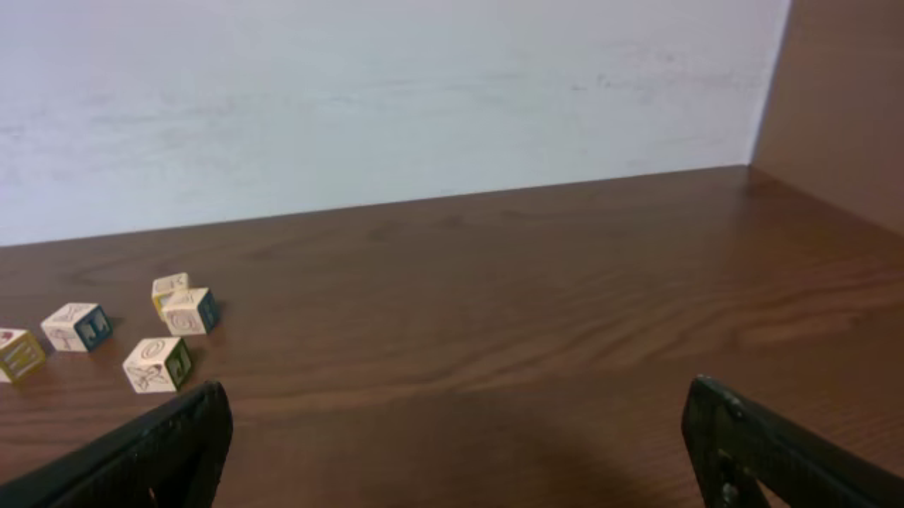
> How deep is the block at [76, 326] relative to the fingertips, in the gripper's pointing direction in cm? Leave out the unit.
23.6
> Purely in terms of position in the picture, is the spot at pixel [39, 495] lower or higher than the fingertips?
Lower.
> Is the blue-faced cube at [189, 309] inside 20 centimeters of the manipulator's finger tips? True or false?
False.
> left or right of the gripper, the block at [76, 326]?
left
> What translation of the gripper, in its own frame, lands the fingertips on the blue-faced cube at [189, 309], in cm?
left 21.9, down 13.2, forward 25.5
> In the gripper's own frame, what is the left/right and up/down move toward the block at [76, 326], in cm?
left 30.3, down 13.7
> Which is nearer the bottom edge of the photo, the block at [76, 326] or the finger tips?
The finger tips.
